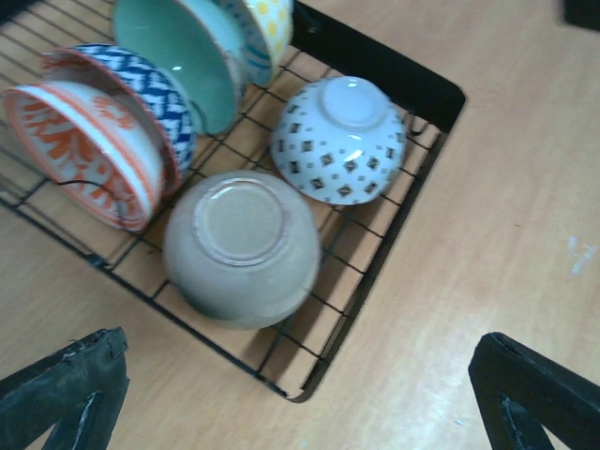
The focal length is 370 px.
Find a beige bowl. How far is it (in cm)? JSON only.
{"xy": [242, 252], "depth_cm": 21.6}
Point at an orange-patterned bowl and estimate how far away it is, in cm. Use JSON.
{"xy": [88, 128], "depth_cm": 20.1}
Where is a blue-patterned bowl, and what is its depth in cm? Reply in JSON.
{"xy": [111, 69], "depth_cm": 21.0}
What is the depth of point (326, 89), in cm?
27.7
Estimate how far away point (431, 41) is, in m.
0.434
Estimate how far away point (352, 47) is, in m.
0.335
